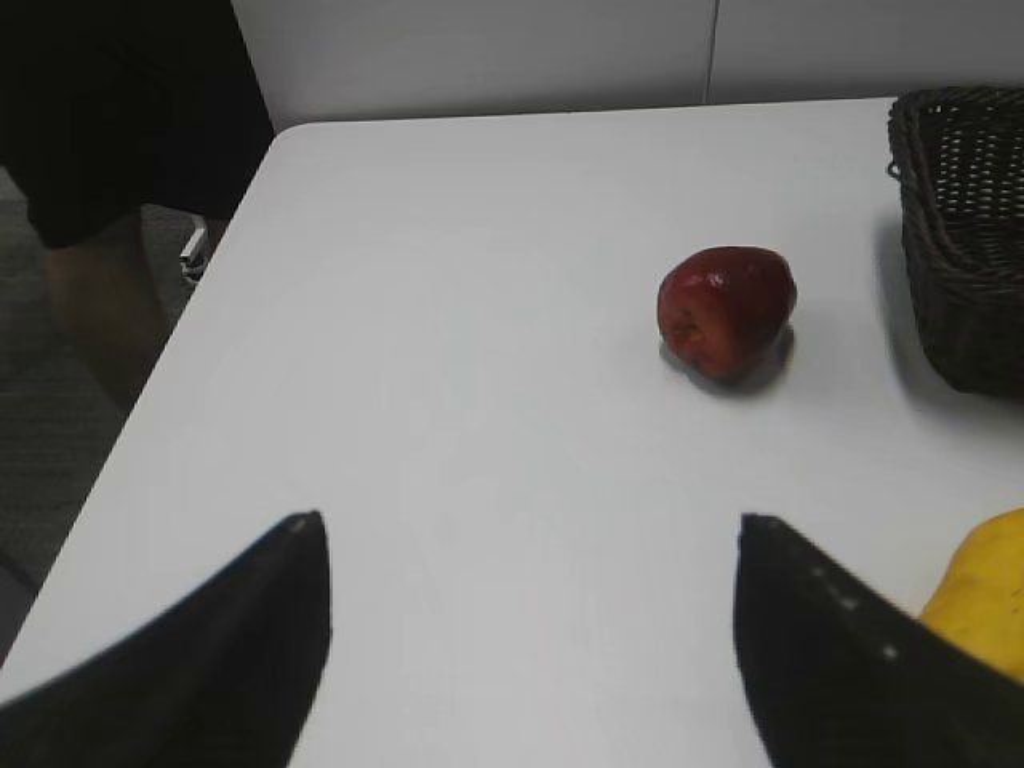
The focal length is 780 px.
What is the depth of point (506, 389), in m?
0.47
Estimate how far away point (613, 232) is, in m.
0.57
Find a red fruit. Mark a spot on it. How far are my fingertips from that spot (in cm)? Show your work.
Where the fingertips would meet: pixel (531, 574), depth ≈ 12.0 cm
Red fruit: pixel (727, 303), depth ≈ 42.1 cm
Ahead = object depth − fingertip depth = 42.1 − 12.0 = 30.1 cm
Right of the fingertips ≈ 11.0 cm
Down from the fingertips ≈ -6.4 cm
Distance = √(ahead² + right² + down²) = √(30.1² + 11.0² + (-6.4)²) = 32.7 cm
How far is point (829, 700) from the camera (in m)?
0.09
